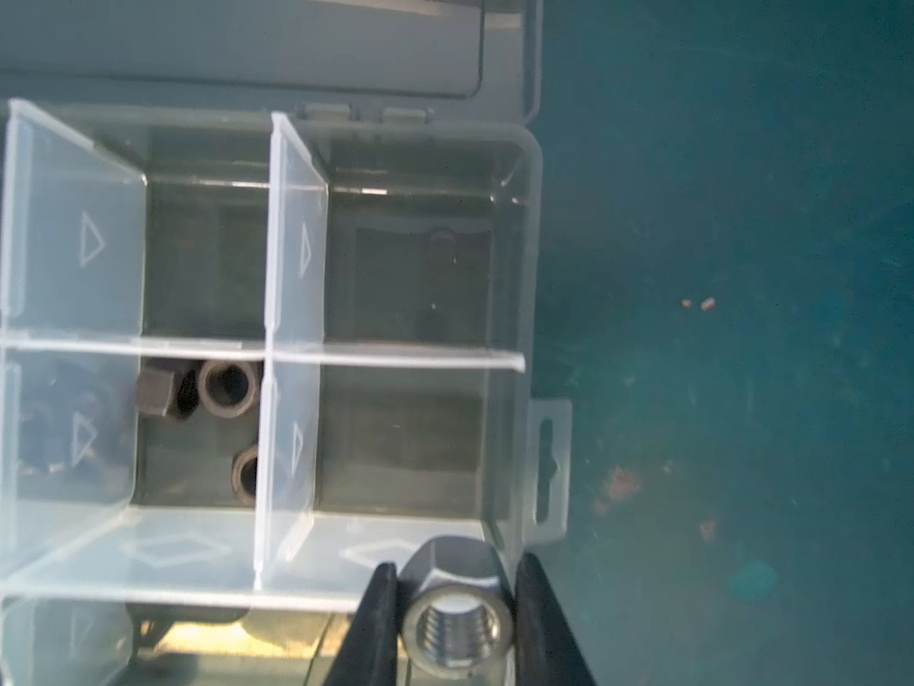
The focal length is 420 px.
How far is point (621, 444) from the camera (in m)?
0.176
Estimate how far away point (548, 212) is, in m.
0.173
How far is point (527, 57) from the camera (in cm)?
17.0
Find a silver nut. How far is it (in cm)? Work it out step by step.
Position in the image: (454, 588)
Endpoints: (399, 607), (514, 607)
Size in pixels = 514 - 399 = 115 px
True size ≈ 2.1 cm
Depth = focal length · true size / size in pixels = 420 · 2.1 / 115 = 7.7 cm
